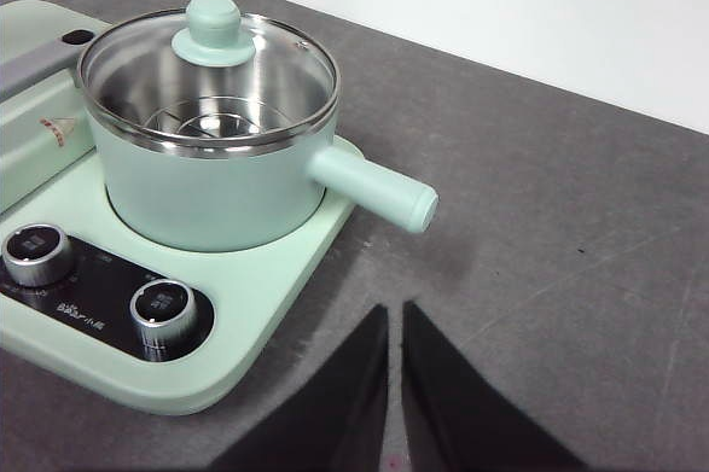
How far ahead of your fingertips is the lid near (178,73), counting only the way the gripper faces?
The lid near (178,73): 292 millimeters.
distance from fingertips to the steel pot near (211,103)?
The steel pot is 326 millimeters away.
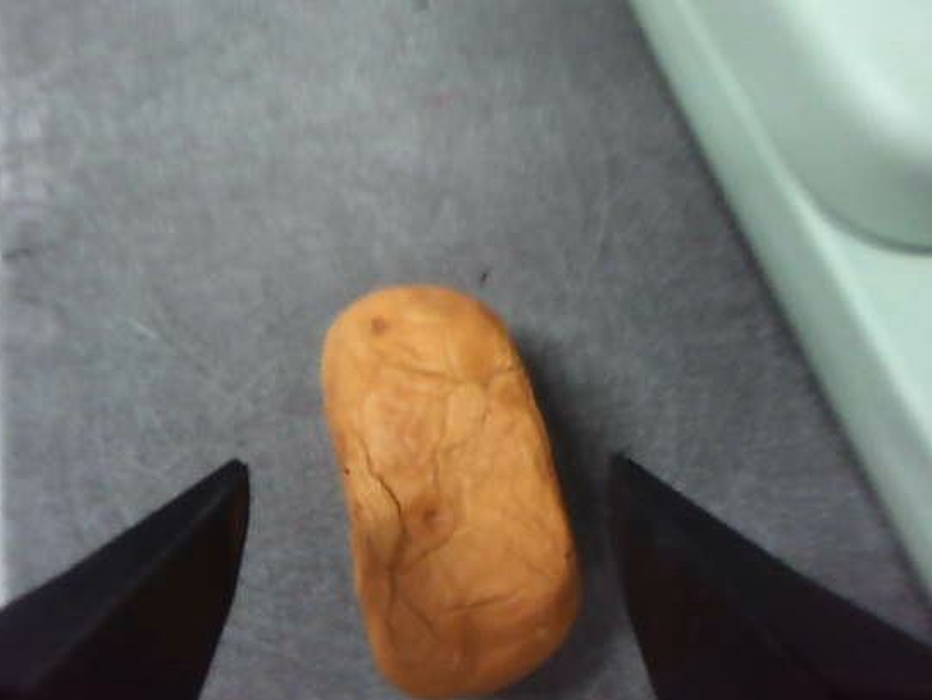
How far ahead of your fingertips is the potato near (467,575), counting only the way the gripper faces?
The potato: 15 millimeters.
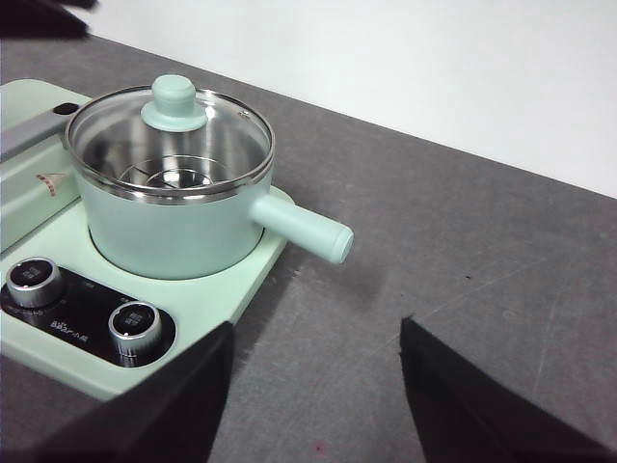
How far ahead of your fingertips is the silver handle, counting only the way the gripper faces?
The silver handle: 255 millimeters.
